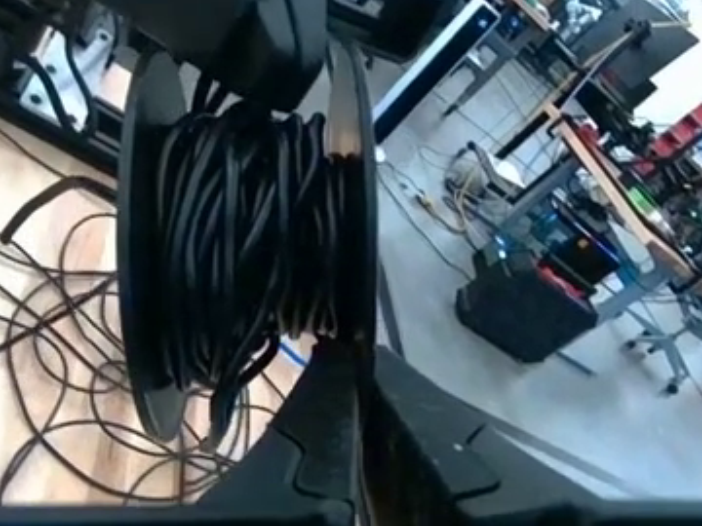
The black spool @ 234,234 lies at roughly 11 cm from the camera.
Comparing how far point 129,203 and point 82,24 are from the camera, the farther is point 82,24.
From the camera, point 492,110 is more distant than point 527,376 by 206 cm.
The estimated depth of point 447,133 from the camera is 457 cm.
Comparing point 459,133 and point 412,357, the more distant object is point 459,133.
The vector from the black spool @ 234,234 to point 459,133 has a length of 477 cm.
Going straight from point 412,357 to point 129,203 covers 225 cm.
